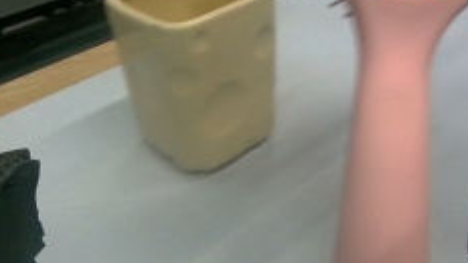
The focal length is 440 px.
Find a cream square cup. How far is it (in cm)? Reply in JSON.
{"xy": [205, 61], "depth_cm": 24.4}
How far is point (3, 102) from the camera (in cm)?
43.2
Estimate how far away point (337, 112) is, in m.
0.34
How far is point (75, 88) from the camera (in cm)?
40.6
